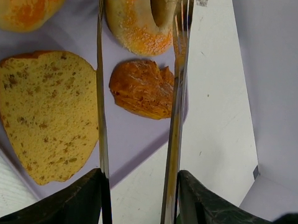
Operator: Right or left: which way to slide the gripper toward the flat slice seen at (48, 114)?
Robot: Left for the flat slice seen at (48, 114).
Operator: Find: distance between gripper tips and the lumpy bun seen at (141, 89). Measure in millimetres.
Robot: 119 mm.
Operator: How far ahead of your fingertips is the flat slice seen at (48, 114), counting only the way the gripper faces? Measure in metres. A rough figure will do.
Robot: 0.05 m more.
